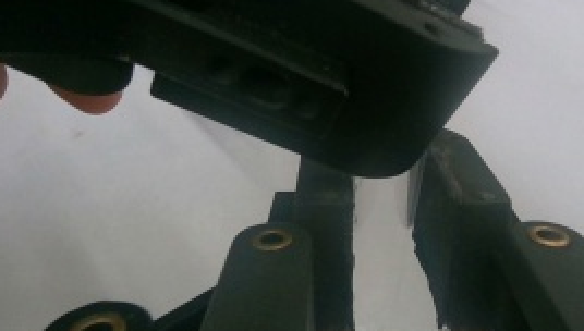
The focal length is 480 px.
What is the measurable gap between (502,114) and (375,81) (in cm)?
19.8

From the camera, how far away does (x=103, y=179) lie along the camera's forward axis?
0.238 meters

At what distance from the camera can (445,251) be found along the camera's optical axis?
0.260 ft

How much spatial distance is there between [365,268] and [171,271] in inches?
3.14

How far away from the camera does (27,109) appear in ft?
0.905

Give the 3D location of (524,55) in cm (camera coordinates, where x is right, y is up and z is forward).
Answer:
(14.7, 7.0, 28.5)

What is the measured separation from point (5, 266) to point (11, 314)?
0.079 feet

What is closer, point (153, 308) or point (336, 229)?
point (336, 229)

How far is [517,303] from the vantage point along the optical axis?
68 mm

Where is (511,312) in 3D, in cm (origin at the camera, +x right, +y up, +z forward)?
(3.5, -2.3, 7.1)

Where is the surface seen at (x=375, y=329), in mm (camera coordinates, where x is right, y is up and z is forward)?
(32, -63, 177)

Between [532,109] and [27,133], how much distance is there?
0.272 meters

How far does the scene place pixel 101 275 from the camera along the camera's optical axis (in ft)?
0.665

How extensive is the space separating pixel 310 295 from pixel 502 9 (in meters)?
0.325

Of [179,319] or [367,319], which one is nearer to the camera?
[179,319]

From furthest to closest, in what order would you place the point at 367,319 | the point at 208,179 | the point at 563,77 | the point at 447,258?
the point at 563,77, the point at 208,179, the point at 367,319, the point at 447,258

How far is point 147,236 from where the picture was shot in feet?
0.701

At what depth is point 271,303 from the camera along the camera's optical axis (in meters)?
0.061

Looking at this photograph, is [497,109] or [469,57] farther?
[497,109]

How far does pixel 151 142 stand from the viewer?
25.3cm

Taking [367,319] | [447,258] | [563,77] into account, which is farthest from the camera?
[563,77]

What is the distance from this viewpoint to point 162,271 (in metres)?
0.201

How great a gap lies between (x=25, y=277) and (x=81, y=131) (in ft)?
0.279
